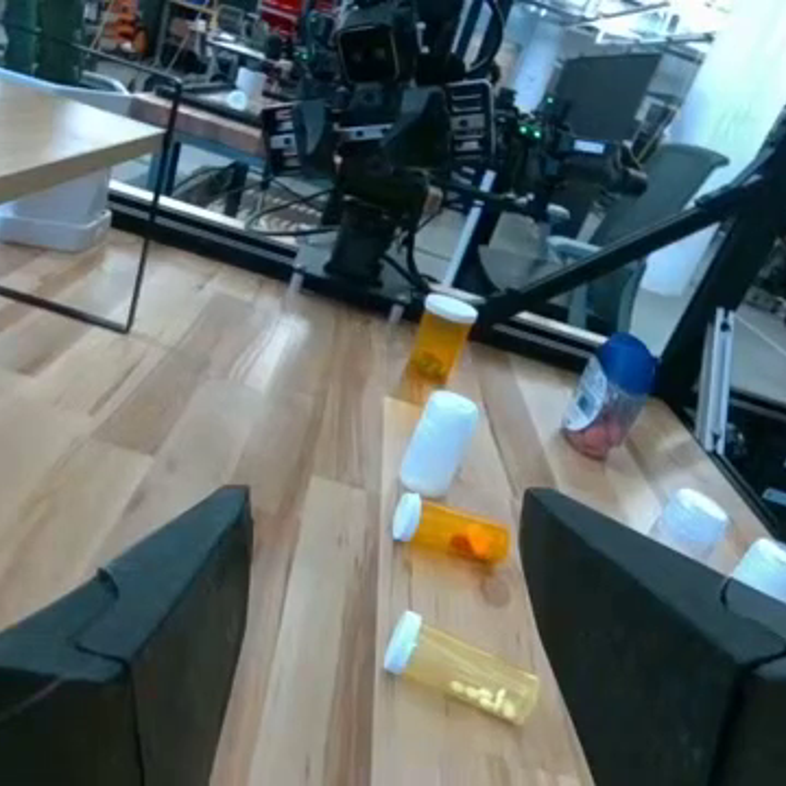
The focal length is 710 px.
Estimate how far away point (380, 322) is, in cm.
72.0
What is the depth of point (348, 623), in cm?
33.1
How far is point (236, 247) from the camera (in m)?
0.743
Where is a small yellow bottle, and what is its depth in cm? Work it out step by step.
Position in the image: (431, 658)
Edge pixels: (390, 636), (531, 706)
Span in pixels = sqrt((531 - 390)**2 + (706 - 636)**2) = 157 px
Actual span ~ 7.0 cm
Depth = focal length * actual span / span in pixels = 710 * 7.0 / 157 = 31.7 cm
